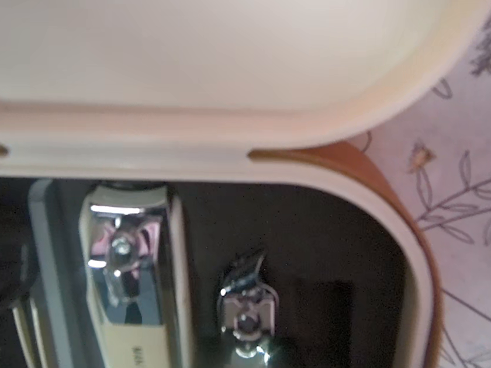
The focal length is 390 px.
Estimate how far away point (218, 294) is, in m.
0.091
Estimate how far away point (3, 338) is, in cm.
9.5
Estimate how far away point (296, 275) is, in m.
0.088
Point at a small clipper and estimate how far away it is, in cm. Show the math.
Pixel: (131, 230)
Endpoints: (97, 336), (190, 326)
Size in the image = √((190 - 97)² + (336 - 326)²) = 94 px
Physical size ≈ 2.1 cm
Distance = focal length · physical size / size in the image = 390 · 2.1 / 94 = 8.7 cm
